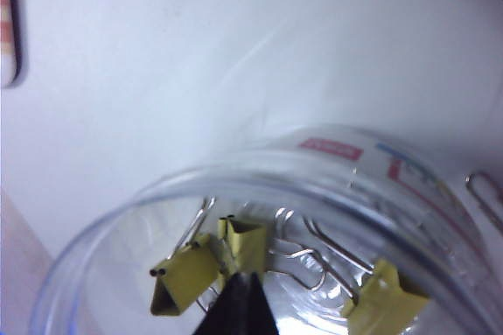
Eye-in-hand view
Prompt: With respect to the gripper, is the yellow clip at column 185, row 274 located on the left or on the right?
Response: Left, that's it.

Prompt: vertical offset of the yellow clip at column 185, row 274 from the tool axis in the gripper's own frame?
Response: It's 2.4 cm down.

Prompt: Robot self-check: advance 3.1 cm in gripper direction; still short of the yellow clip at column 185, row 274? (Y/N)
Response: N.

